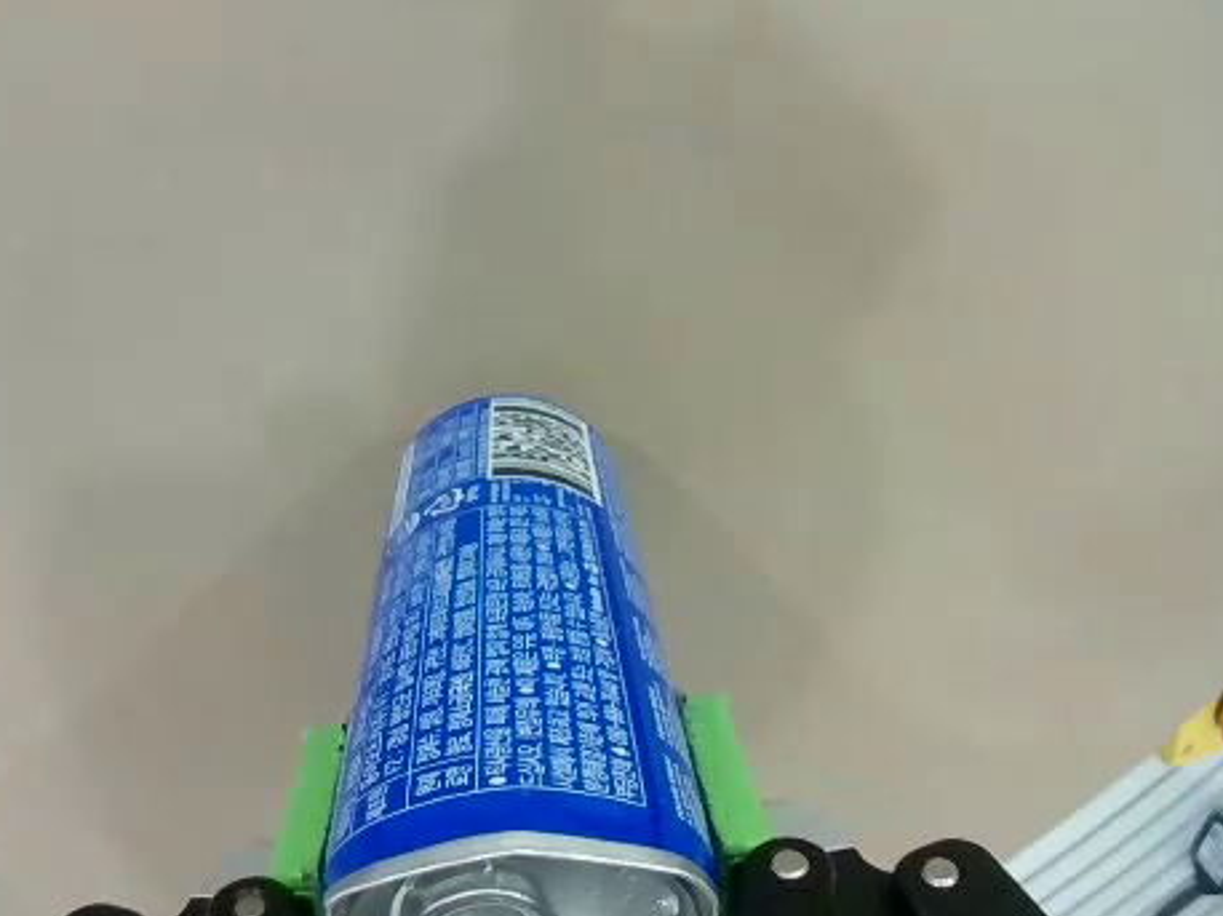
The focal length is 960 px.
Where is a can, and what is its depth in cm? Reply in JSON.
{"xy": [522, 901], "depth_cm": 10.3}
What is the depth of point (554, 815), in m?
0.102
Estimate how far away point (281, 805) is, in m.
0.287
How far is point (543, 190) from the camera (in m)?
0.219
